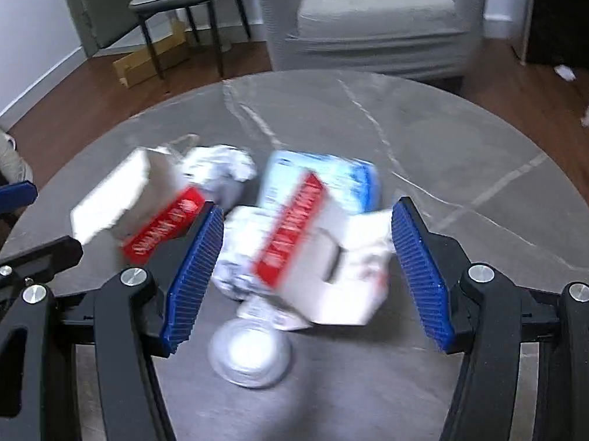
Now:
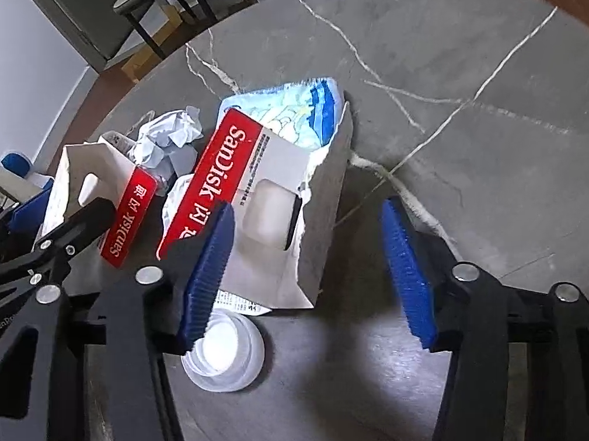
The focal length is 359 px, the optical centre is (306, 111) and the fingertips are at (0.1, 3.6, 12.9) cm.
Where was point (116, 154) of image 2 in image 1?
[174, 167]
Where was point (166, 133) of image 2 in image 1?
[227, 165]
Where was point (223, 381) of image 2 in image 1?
[248, 378]
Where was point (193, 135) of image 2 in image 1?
[250, 174]
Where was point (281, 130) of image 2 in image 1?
[332, 193]
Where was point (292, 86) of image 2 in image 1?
[337, 159]
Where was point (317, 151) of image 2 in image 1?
[357, 217]
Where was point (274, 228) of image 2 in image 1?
[322, 265]
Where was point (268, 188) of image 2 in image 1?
[321, 235]
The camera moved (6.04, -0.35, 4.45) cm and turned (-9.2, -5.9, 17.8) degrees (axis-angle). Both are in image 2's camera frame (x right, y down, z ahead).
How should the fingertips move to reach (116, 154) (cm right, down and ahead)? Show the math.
In image 1: (174, 167)
Lens distortion: too large to triangulate
Depth by eye ≈ 18.9 cm
Right of the camera ≈ -11.2 cm
Down from the camera ≈ 2.6 cm
Offset = (right, down, depth) - fingertips = (-11.2, 2.6, 18.9) - (0.1, 3.6, 12.9) = (-11.3, -1.0, 6.0) cm
Between the fingers? no
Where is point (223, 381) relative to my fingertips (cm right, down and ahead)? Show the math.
In image 1: (248, 378)
Lens distortion: too large to triangulate
Depth by eye ≈ 11.4 cm
Right of the camera ≈ -3.4 cm
Down from the camera ≈ 11.1 cm
Offset = (right, down, depth) - fingertips = (-3.4, 11.1, 11.4) - (0.1, 3.6, 12.9) = (-3.5, 7.5, -1.5) cm
Between the fingers? no
